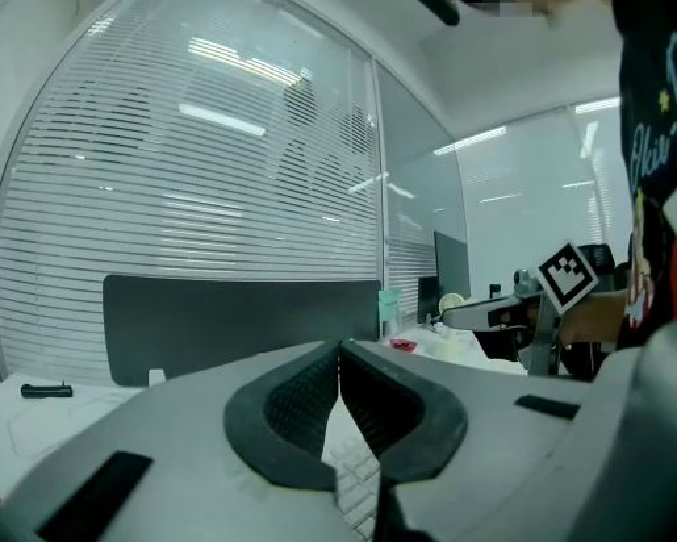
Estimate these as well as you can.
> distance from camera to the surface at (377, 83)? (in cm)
About 82.1 centimetres.
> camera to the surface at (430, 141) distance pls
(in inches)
I'd say 46.7 inches.
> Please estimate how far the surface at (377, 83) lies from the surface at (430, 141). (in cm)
Best guess: 58.9 centimetres.
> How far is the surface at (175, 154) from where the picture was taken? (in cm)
35.5 centimetres or so.
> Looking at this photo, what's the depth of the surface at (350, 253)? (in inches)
Roughly 28.7 inches from the viewpoint.
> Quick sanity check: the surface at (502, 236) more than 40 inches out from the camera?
Yep.
